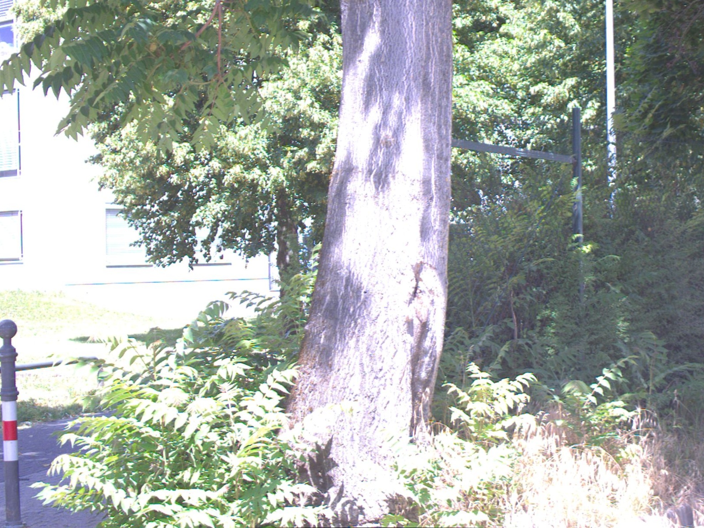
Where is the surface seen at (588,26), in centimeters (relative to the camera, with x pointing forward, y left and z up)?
(2041, -321, 320)

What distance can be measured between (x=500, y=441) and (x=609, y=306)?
2.82m

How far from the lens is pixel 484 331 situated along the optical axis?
27.5ft

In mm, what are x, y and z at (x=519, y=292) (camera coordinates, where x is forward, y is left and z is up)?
(8295, -925, -155)

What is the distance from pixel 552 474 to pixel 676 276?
307 cm

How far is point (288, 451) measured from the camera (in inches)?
228

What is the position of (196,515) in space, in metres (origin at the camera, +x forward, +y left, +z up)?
(5.86, 0.60, -0.97)

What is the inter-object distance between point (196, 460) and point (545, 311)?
3.05 metres

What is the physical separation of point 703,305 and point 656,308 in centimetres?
73

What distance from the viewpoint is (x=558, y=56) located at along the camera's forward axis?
2074 centimetres

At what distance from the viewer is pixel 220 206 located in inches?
864

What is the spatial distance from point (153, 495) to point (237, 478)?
0.44 m

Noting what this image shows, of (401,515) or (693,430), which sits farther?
(693,430)

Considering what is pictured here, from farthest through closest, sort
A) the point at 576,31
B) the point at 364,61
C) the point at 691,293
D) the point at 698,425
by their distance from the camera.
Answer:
the point at 576,31 > the point at 691,293 > the point at 698,425 > the point at 364,61

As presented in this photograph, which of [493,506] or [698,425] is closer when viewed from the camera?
[493,506]

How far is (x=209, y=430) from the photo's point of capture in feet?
18.7

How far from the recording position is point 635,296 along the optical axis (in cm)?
949

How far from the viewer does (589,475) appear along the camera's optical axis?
21.7ft

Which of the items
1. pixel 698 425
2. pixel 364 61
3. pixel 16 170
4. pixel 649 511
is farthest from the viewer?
pixel 16 170

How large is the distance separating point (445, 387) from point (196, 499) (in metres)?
1.23

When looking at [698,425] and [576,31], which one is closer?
[698,425]

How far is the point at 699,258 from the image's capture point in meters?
10.6

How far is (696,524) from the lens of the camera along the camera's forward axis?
7168 millimetres
